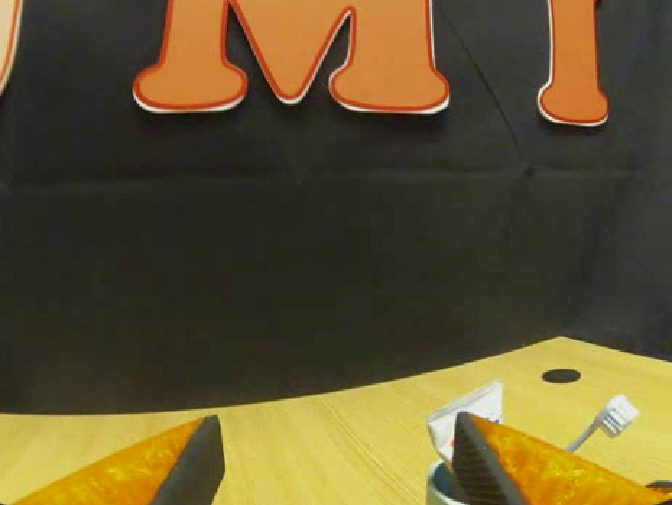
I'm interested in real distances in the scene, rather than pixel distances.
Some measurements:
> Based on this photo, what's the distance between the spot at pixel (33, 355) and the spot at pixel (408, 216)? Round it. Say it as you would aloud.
Forty-nine centimetres.
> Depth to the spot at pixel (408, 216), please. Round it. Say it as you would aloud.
Fifty-six centimetres.
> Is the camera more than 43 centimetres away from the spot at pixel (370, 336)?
Yes.
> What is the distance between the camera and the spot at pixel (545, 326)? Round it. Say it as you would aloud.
Sixty-nine centimetres.
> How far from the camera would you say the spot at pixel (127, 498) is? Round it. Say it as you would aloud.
Nine centimetres.
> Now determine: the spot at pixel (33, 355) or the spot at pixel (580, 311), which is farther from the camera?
The spot at pixel (580, 311).
